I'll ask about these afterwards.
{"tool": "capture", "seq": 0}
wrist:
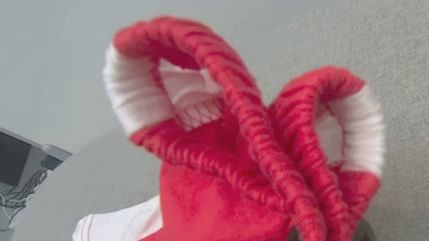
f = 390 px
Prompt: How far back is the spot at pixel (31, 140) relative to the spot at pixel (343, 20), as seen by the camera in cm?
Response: 95.4 centimetres

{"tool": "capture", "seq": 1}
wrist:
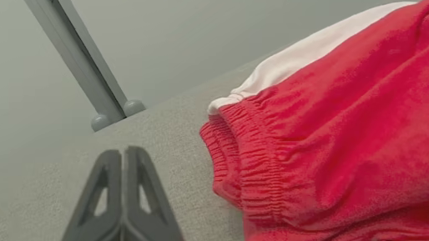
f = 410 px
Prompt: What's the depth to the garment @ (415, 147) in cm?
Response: 18.9 centimetres

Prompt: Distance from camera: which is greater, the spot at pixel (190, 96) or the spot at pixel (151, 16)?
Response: the spot at pixel (151, 16)

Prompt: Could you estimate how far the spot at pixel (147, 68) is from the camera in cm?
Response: 75.9 centimetres

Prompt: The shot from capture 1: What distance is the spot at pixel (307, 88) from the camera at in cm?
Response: 24.1 centimetres

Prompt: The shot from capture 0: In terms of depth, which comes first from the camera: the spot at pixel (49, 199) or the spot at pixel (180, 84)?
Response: the spot at pixel (180, 84)

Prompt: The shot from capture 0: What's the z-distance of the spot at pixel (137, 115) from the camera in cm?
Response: 10.1 centimetres

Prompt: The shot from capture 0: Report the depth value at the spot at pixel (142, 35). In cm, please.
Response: 9.1 centimetres

